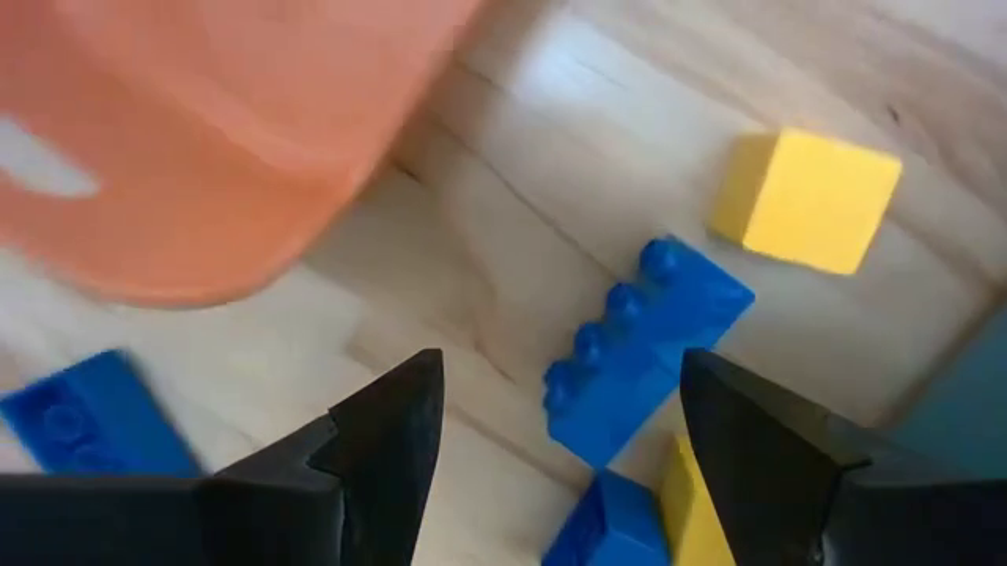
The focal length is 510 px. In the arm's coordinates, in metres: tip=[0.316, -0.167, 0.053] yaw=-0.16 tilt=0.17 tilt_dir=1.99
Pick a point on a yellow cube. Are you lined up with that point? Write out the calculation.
Yellow cube: at (809, 186)
Spot straight below the gripper: (559, 306)
Offset right in the picture ≈ 0.059 m
Offset up in the picture ≈ 0.039 m
Picture right, in the arm's axes = (cos(yaw), sin(yaw)) = (cos(-0.16), sin(-0.16)) = (0.987, -0.159)
Picture up, in the arm's axes = (-sin(yaw), cos(yaw)) = (0.159, 0.987)
Move = offset right * picture right + offset up * picture up = 0.059 * (0.987, -0.159) + 0.039 * (0.159, 0.987) = (0.064, 0.029) m
Target = tip + move = (0.316, -0.167) + (0.064, 0.029) = (0.380, -0.138) m
Length of the move = sqrt(0.064^2 + 0.029^2) = 0.070 m
Lined up (within 0.02 m)? 0.070 >= 0.02, so no
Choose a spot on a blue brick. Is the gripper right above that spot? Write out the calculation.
Blue brick: at (672, 312)
Spot straight below the gripper: (559, 306)
Offset right in the picture ≈ 0.028 m
Offset up in the picture ≈ 0.008 m
Picture right, in the arm's axes = (cos(yaw), sin(yaw)) = (cos(-0.16), sin(-0.16)) = (0.987, -0.159)
Picture up, in the arm's axes = (-sin(yaw), cos(yaw)) = (0.159, 0.987)
Move = offset right * picture right + offset up * picture up = 0.028 * (0.987, -0.159) + 0.008 * (0.159, 0.987) = (0.029, 0.003) m
Target = tip + move = (0.316, -0.167) + (0.029, 0.003) = (0.345, -0.164) m
Length of the move = sqrt(0.029^2 + 0.003^2) = 0.029 m
Lined up (within 0.02 m)? 0.029 >= 0.02, so no
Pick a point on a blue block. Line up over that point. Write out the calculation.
Blue block: at (85, 417)
Spot straight below the gripper: (559, 306)
Offset right in the picture ≈ -0.152 m
Offset up in the picture ≈ -0.037 m
Picture right, in the arm's axes = (cos(yaw), sin(yaw)) = (cos(-0.16), sin(-0.16)) = (0.987, -0.159)
Picture up, in the arm's axes = (-sin(yaw), cos(yaw)) = (0.159, 0.987)
Move = offset right * picture right + offset up * picture up = -0.152 * (0.987, -0.159) + (-0.037) * (0.159, 0.987) = (-0.156, -0.012) m
Target = tip + move = (0.316, -0.167) + (-0.156, -0.012) = (0.160, -0.179) m
Length of the move = sqrt((-0.156)^2 + (-0.012)^2) = 0.156 m
Lined up to begin with (within 0.02 m)? 0.156 >= 0.02, so no
